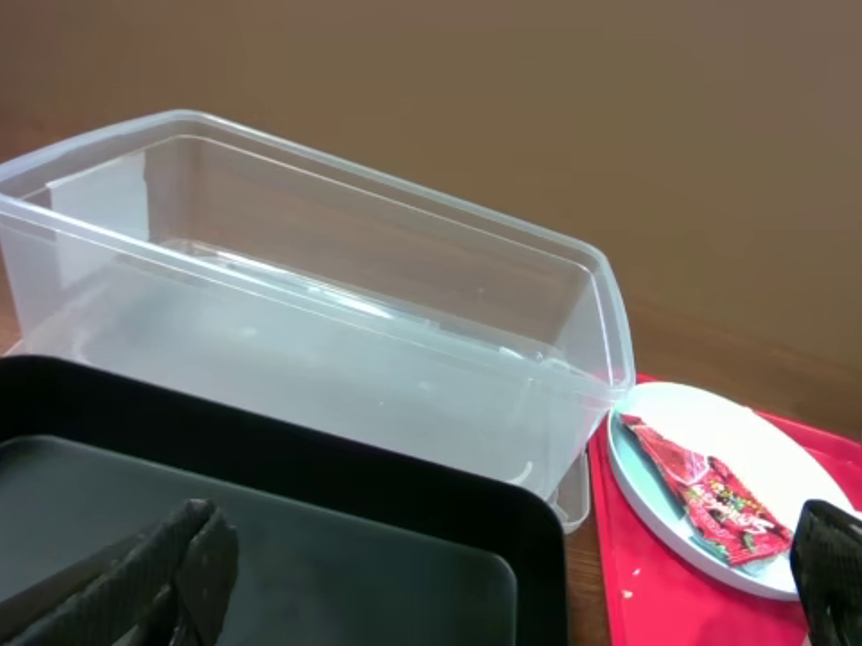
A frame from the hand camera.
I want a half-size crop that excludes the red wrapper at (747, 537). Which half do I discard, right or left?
Right.
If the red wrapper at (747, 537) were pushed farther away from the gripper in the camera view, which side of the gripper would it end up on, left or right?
Right.
